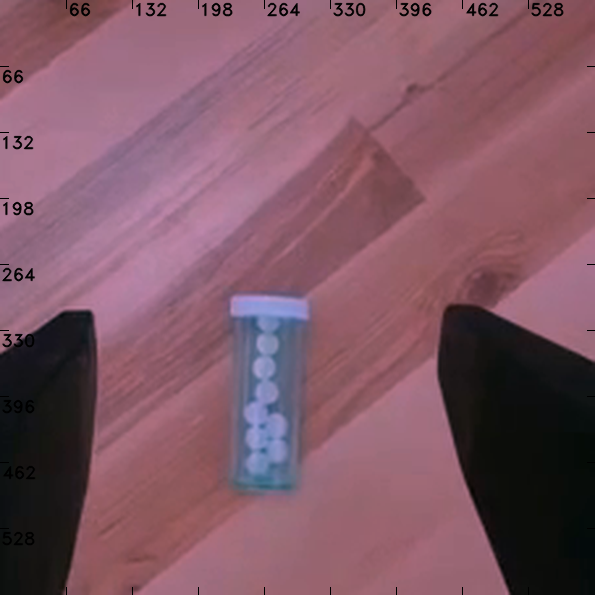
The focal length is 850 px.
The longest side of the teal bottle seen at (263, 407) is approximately 6.6 cm.
